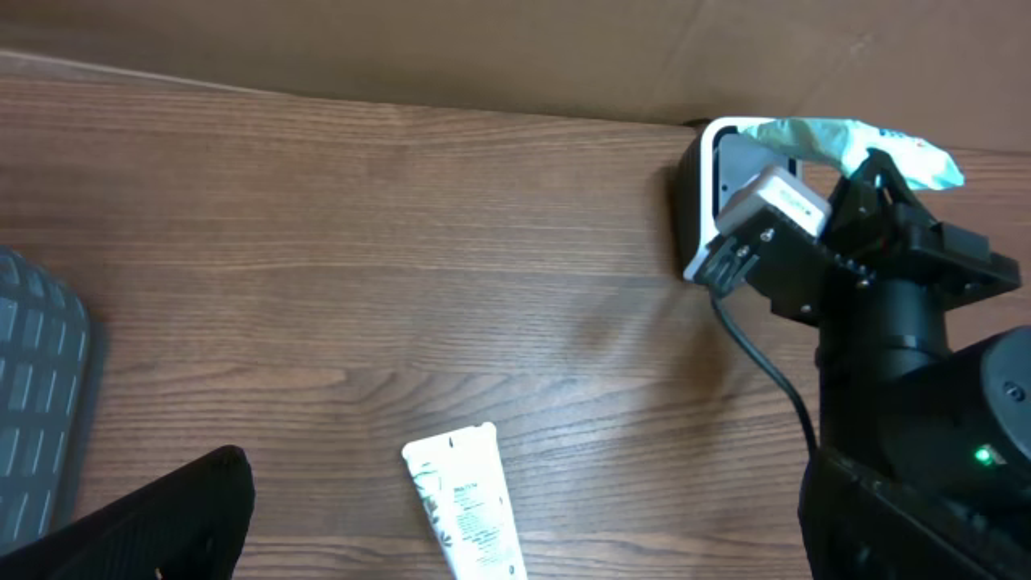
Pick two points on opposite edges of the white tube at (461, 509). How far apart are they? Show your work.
Actual size ≈ 6.0 cm
Edge pixels: (428, 517), (508, 500)
Size in the image = √((508 − 428)² + (517 − 500)²) = 82 px
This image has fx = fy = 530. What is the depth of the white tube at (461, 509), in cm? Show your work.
Distance from the camera = focal length × actual size / size in the image = 530 × 6.0 / 82 = 38.8 cm
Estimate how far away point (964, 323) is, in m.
0.49
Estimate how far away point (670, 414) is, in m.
0.44
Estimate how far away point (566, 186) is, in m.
0.49
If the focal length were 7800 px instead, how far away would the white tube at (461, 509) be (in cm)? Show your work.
Distance from the camera = focal length × actual size / size in the image = 7800 × 6.0 / 82 = 570.7 cm
